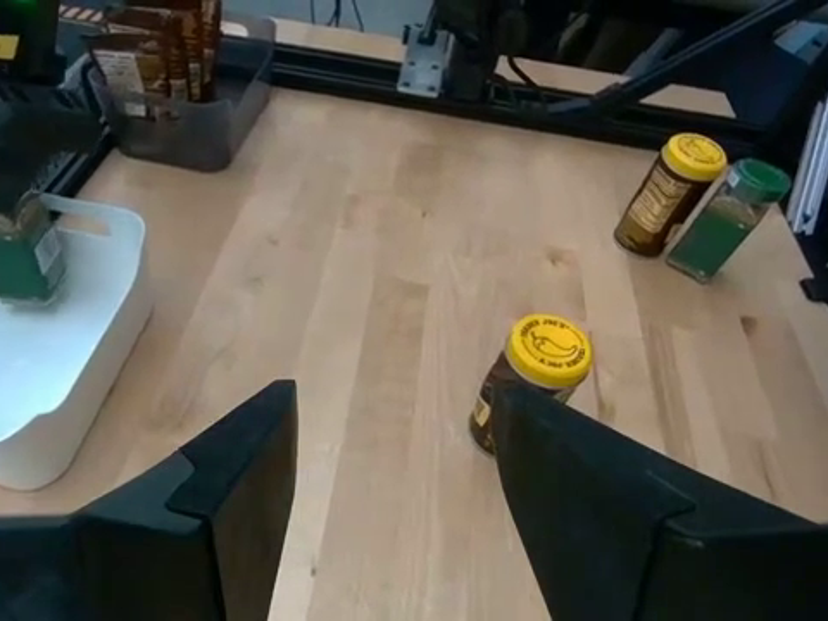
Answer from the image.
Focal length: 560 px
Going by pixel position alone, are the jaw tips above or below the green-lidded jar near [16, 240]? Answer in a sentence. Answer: In the picture, the jaw tips are below the green-lidded jar near [16, 240].
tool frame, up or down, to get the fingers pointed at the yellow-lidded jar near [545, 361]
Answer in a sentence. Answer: To aim directly at the yellow-lidded jar near [545, 361], the end effector must shift, in its own frame, down.
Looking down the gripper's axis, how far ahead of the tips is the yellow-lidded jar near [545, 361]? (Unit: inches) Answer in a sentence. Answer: Projected onto the approach axis, the distance from the fingertips to the yellow-lidded jar near [545, 361] comes to 7.7 in.
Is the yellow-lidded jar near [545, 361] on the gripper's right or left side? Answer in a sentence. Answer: The yellow-lidded jar near [545, 361] is positioned to the gripper's right.
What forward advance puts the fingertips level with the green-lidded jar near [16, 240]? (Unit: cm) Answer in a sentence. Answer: The gripper's remaining advance to be level with the green-lidded jar near [16, 240] is 28.3 cm.
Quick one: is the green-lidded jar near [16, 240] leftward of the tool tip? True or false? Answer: True
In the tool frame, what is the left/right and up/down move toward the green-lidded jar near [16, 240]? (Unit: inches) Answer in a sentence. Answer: To line the gripper up with the green-lidded jar near [16, 240] in its own frame, it should move 9.3 in left and 1.1 in down.
